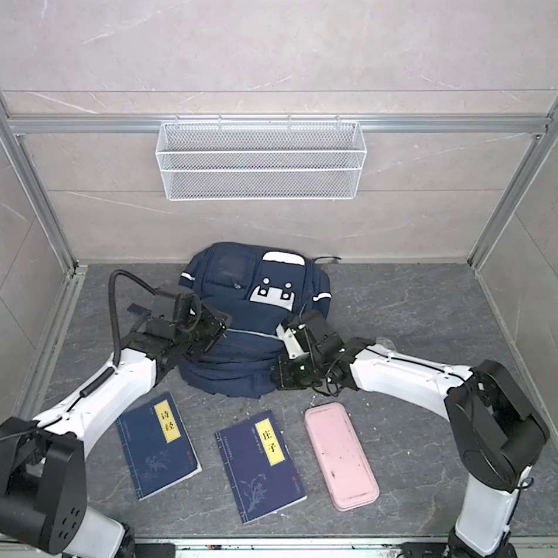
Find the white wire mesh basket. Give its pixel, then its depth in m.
(198, 160), 0.915 m
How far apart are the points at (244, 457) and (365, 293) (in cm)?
55.3
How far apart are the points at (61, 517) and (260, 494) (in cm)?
46.4
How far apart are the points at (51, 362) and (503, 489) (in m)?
0.963
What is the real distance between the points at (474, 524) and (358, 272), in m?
0.715
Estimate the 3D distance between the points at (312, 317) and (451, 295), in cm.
60.9
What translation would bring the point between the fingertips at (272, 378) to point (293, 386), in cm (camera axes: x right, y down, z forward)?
3.7, -0.2, -9.9
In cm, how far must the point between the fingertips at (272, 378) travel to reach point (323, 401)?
13.3
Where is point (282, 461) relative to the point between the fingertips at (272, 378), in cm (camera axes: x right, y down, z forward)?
1.7, 15.2, -7.6
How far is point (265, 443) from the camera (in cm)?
87.5
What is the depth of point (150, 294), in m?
1.161
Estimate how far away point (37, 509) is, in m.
0.432
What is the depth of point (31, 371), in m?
1.063
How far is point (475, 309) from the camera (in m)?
1.136
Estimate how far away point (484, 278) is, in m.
1.261
